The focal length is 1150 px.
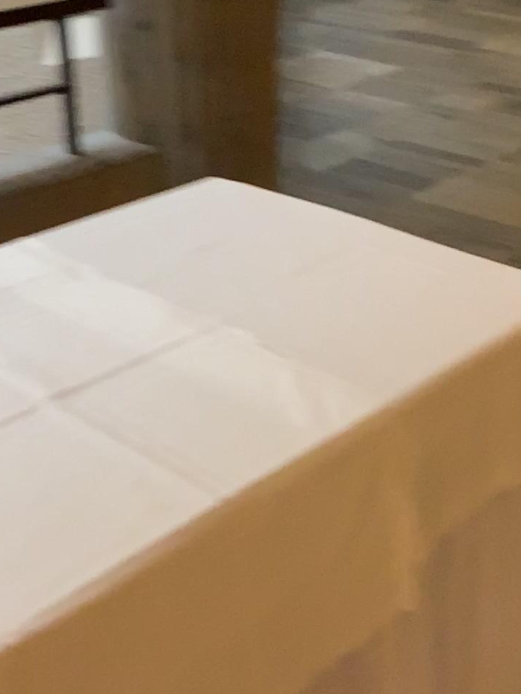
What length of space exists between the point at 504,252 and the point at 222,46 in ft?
3.94

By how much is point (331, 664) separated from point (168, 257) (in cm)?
72

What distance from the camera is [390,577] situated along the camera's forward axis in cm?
166

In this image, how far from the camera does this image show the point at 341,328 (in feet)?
5.59

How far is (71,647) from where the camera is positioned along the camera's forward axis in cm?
122

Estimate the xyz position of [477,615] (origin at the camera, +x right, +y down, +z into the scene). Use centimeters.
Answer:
(37, 46, 197)

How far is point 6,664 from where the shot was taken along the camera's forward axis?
45.4 inches

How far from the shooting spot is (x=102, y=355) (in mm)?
1636

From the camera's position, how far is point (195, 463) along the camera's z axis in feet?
4.59

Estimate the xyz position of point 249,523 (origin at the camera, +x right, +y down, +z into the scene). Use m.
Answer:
(-0.01, 0.21, 1.40)

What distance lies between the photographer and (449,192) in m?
4.31

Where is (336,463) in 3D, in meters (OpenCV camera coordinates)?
(0.10, 0.15, 1.51)

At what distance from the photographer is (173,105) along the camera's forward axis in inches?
130

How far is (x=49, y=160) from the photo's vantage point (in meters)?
3.29
